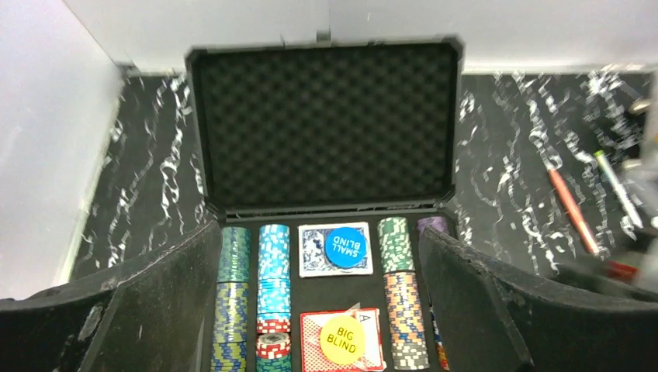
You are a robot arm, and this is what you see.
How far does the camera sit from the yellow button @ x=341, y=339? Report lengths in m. 0.366
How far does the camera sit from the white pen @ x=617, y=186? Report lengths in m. 0.505
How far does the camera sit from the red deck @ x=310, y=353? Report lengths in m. 0.375
